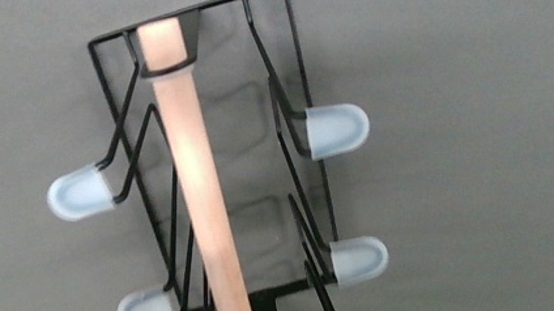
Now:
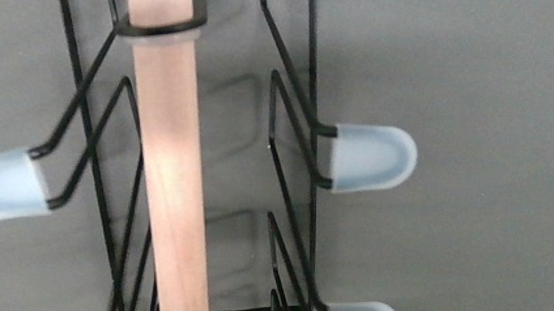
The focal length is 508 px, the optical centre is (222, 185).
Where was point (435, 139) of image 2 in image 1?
[421, 115]
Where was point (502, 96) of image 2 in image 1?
[472, 71]
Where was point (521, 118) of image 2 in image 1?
[493, 87]
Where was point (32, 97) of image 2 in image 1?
[80, 127]
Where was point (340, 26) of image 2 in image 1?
[324, 34]
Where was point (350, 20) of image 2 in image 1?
[332, 27]
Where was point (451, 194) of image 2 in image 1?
[443, 161]
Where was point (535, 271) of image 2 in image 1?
[531, 219]
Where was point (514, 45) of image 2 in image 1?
[475, 27]
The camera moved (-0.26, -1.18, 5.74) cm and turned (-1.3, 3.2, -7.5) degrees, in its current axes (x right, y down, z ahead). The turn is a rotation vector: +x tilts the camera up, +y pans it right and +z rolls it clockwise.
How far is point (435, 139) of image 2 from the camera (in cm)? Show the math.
Same point in image 1: (421, 115)
Lens distortion: small
With the camera's turn undone = (421, 115) rotated by (1.3, -3.2, 7.5) degrees = (397, 129)
Disparity in x = 397 − 435 = -38 px
Pixels from centre = 397 − 222 = 175 px
Depth = (focal length × move right − pixels from centre × move ahead) / disparity = (508 × (-0.26) − 175 × 5.74) / (-38) = (-132.08 − 1004.5) / (-38) = -1136.58 / (-38) = 29.9 cm
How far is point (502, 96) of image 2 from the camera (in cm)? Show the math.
Same point in image 1: (472, 71)
Lens distortion: small
With the camera's turn undone = (472, 71) rotated by (1.3, -3.2, 7.5) degrees = (452, 93)
Disparity in x = 452 − 502 = -50 px
Pixels from centre = 452 − 222 = 230 px
Depth = (focal length × move right − pixels from centre × move ahead) / disparity = (508 × (-0.26) − 230 × 5.74) / (-50) = (-132.08 − 1320.2) / (-50) = -1452.28 / (-50) = 29.0 cm
